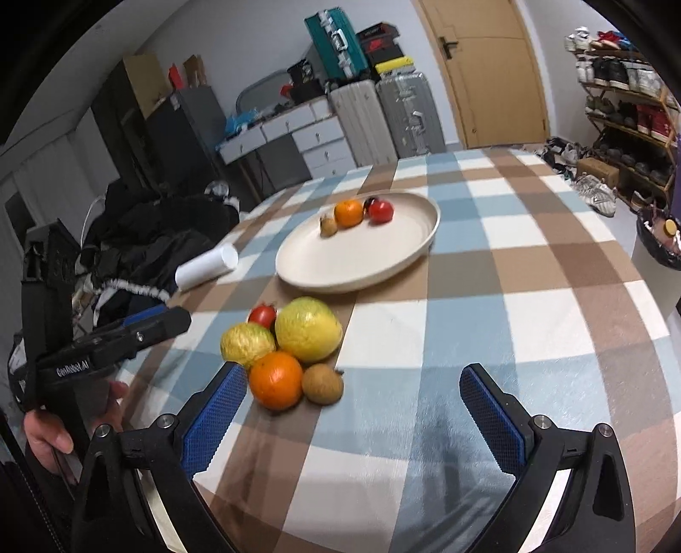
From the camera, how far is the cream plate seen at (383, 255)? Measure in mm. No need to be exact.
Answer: About 293 mm from the camera.
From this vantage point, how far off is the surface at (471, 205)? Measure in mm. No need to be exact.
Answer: Depth: 319 mm.
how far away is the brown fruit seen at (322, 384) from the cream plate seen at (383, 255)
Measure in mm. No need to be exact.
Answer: Best guess: 172 mm.
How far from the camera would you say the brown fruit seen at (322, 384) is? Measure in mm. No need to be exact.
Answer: Maybe 166 mm.
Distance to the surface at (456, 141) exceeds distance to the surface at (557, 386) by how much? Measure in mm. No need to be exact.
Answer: Around 1999 mm, I think.
